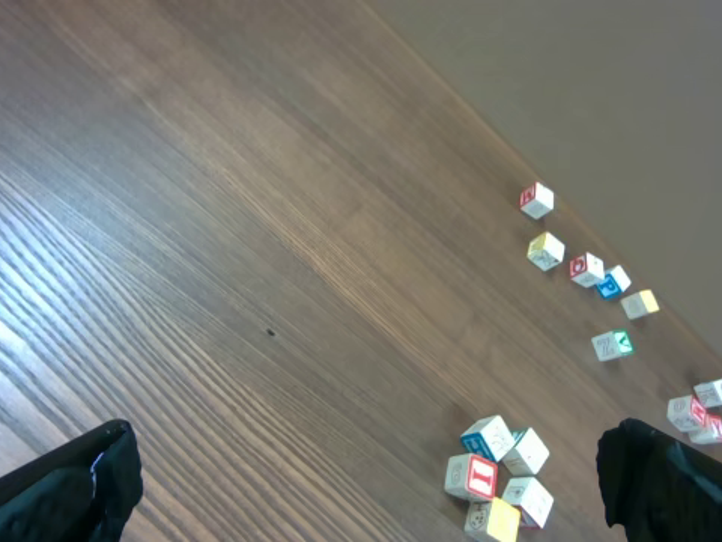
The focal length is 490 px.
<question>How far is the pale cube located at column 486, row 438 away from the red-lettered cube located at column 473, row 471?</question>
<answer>32 mm</answer>
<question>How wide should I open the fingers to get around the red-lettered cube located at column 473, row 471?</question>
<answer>39 mm</answer>
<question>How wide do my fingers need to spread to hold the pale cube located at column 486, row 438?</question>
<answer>36 mm</answer>
